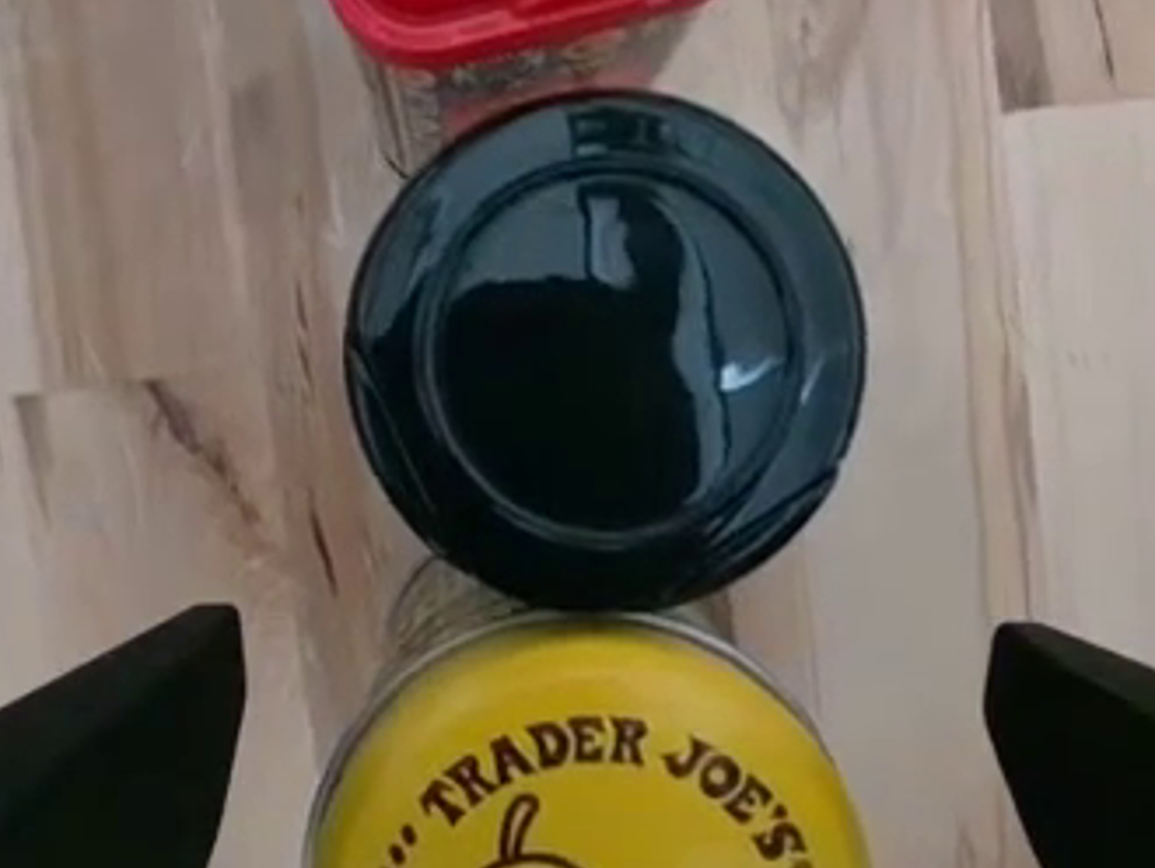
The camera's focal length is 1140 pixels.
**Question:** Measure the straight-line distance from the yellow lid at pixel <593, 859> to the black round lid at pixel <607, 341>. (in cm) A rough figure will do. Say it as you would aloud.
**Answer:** Four centimetres.

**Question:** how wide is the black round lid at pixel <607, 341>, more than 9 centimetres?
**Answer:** No.

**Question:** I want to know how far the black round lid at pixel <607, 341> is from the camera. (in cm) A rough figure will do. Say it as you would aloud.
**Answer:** Nine centimetres.

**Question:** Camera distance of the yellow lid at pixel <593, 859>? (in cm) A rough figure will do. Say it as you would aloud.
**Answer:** Nine centimetres.

